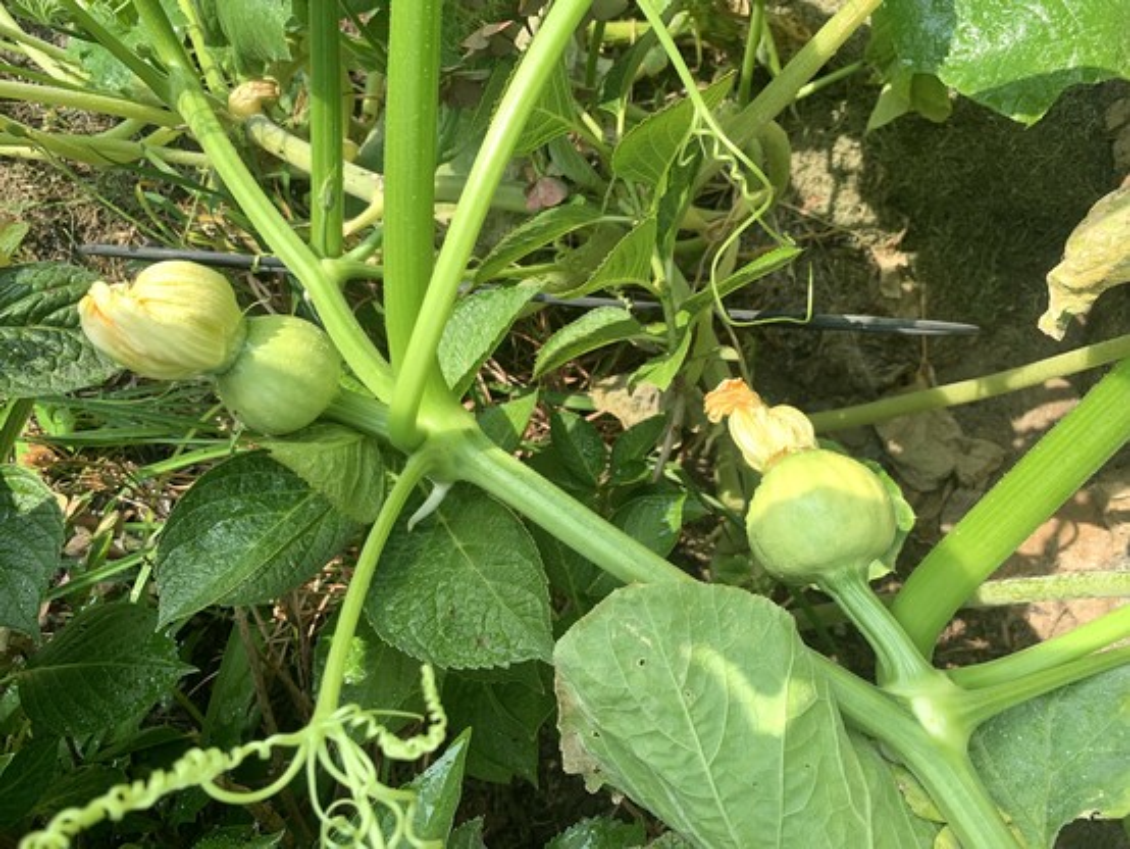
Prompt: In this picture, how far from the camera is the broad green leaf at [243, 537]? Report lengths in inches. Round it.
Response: about 31 inches

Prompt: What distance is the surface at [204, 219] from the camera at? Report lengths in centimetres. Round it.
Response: about 116 centimetres

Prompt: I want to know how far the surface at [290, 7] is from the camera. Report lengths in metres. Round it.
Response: about 0.90 metres

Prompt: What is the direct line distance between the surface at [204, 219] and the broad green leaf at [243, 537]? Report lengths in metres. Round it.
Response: about 0.43 metres

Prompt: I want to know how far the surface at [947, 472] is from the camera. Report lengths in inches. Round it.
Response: about 43 inches

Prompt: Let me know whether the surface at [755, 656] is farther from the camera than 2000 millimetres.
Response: nope

